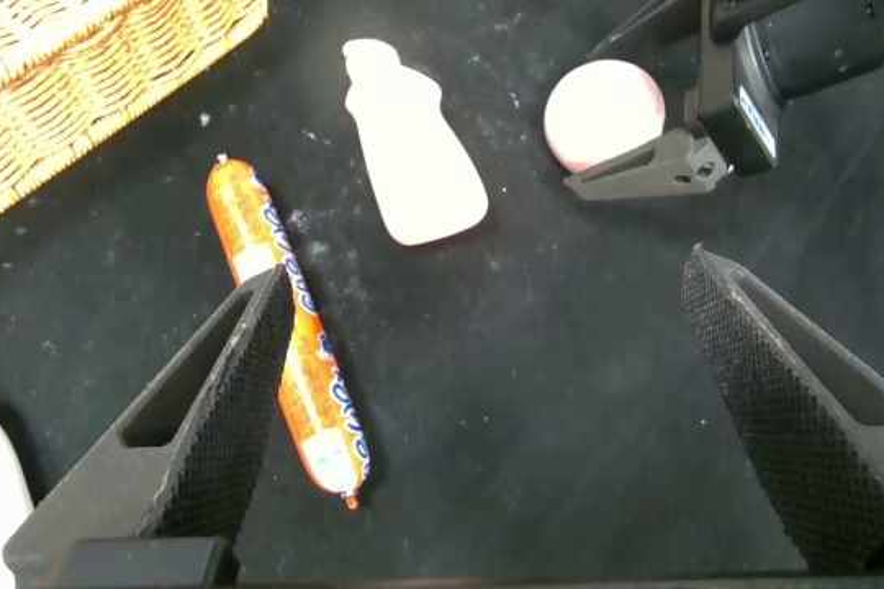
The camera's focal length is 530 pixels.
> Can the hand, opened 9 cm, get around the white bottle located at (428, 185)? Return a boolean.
True
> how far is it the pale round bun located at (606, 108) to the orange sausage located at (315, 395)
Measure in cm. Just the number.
21.5
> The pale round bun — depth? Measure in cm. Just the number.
29.1
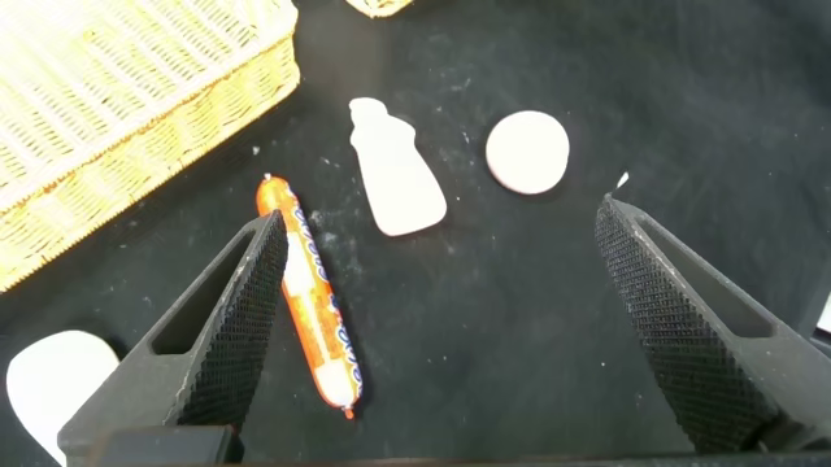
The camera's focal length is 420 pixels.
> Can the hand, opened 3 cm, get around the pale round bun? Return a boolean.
False
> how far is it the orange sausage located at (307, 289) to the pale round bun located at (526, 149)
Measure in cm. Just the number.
20.2
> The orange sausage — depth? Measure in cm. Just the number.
27.3
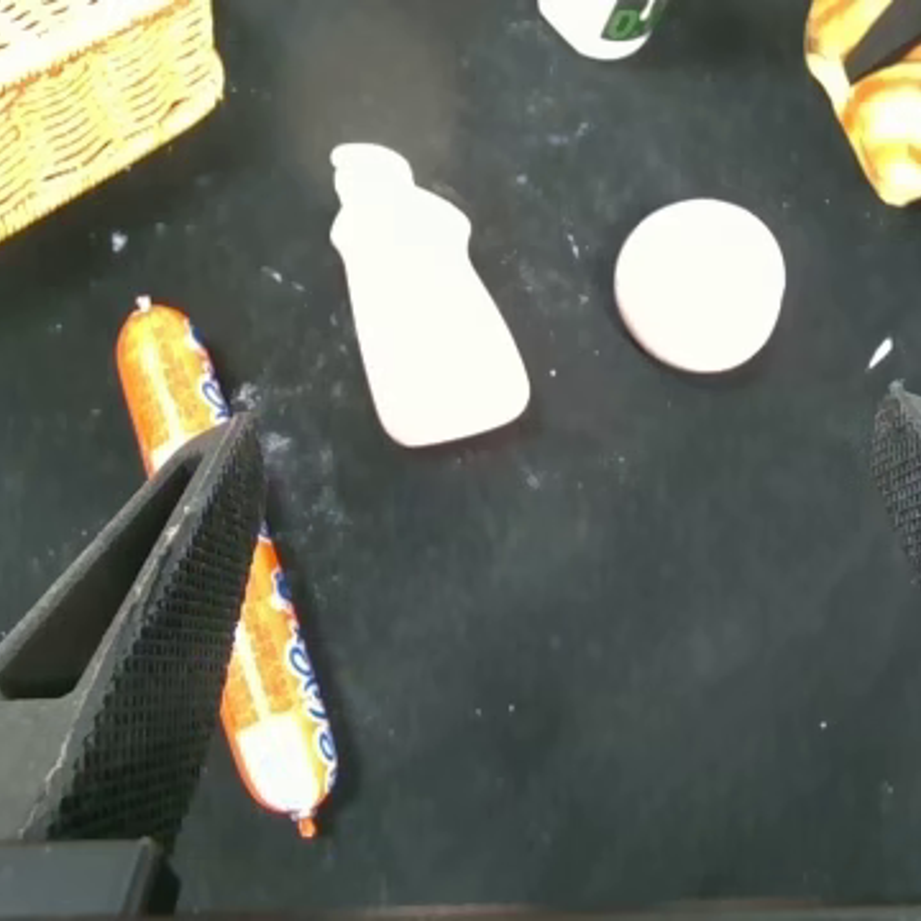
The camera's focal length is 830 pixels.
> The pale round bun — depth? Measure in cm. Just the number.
32.2
